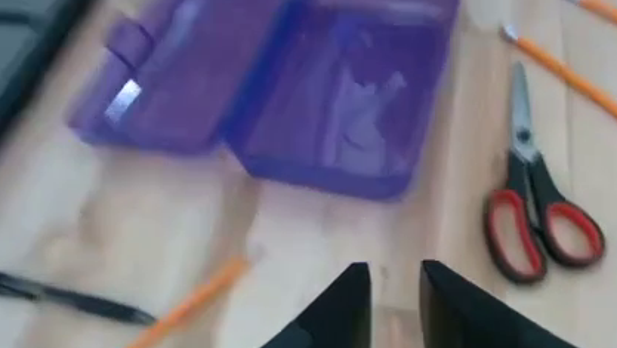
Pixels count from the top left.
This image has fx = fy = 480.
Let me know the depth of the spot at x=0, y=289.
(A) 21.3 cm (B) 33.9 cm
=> B
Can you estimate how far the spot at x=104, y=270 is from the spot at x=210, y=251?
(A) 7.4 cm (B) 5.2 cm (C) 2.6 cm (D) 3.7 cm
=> A
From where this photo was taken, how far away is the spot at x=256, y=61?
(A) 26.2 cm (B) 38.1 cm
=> B
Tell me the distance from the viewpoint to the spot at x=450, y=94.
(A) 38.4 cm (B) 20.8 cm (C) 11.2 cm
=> A
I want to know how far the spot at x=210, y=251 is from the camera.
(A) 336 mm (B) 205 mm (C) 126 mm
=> A
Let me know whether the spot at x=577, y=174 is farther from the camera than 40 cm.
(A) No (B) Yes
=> A
